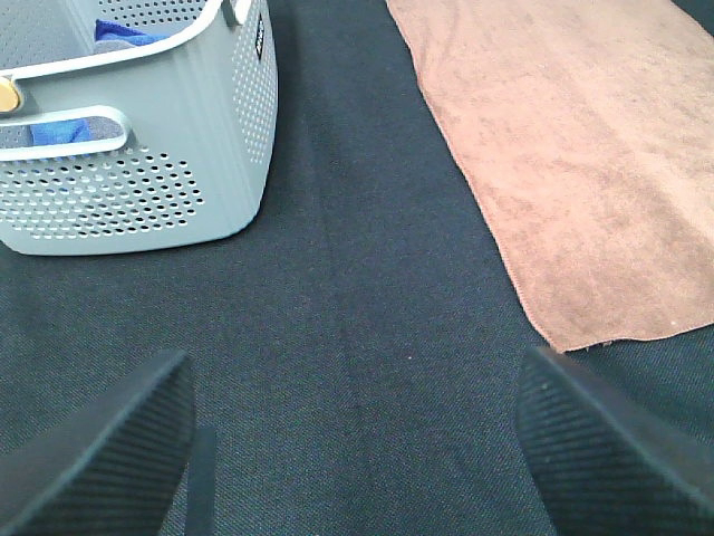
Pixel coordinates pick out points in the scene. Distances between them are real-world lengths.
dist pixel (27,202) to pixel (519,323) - 0.38 metres
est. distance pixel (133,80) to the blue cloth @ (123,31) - 0.41 metres
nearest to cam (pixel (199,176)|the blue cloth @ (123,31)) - Pixel (199,176)
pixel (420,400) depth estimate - 0.37 metres
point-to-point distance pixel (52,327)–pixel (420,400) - 0.29 metres
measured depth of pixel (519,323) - 0.40 metres
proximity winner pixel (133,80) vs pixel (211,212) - Pixel (133,80)
